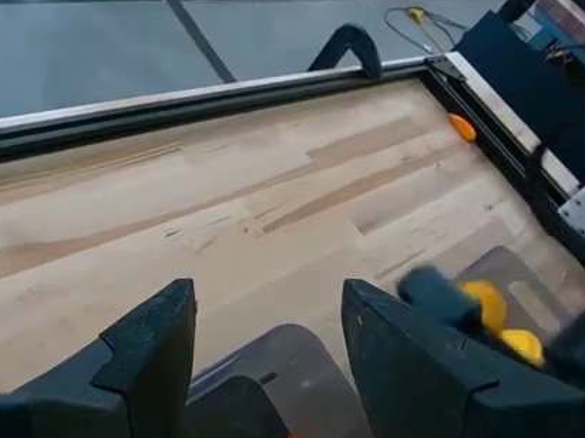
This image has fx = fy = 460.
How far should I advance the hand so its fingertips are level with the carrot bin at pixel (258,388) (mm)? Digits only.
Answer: 193
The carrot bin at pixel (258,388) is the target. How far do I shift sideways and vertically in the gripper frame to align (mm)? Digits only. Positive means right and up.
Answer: 9, -185
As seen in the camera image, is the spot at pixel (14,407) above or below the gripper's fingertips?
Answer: below
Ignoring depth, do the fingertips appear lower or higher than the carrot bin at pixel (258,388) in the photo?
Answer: higher
